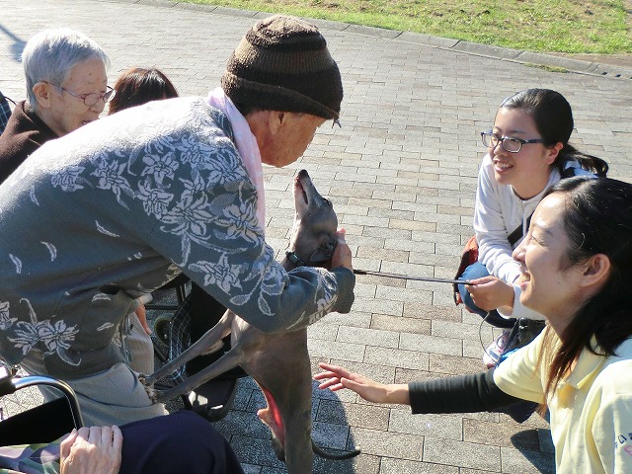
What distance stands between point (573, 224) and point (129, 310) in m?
1.38

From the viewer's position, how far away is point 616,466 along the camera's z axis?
1698 millimetres

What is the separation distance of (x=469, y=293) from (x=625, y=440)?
1.73 metres

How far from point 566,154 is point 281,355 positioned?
1.69 m

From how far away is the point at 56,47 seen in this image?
3.21 m

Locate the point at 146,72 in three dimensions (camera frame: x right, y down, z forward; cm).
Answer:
(-92, -90, 390)

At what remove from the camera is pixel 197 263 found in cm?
187

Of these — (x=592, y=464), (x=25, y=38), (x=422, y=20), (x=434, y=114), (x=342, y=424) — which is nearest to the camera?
(x=592, y=464)

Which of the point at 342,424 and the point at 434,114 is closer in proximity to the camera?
the point at 342,424

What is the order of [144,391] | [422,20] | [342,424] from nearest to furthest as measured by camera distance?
1. [144,391]
2. [342,424]
3. [422,20]

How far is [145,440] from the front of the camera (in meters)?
1.90

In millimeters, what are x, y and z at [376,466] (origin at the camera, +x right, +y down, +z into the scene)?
(270, 1022, 3184)

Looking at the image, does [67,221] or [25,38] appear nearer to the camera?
[67,221]

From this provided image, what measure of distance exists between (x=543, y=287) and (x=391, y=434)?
1.55m

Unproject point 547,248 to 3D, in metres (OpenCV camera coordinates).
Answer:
(0.67, 0.03, 2.07)

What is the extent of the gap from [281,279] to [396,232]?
346 centimetres

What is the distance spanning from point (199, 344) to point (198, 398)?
28.4 inches

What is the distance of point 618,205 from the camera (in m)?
2.00

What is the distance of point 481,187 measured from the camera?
12.0ft

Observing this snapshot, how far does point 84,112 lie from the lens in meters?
3.35

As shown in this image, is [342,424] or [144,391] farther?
[342,424]

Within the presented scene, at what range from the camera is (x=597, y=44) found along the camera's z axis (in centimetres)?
1145

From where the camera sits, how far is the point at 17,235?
2.01m
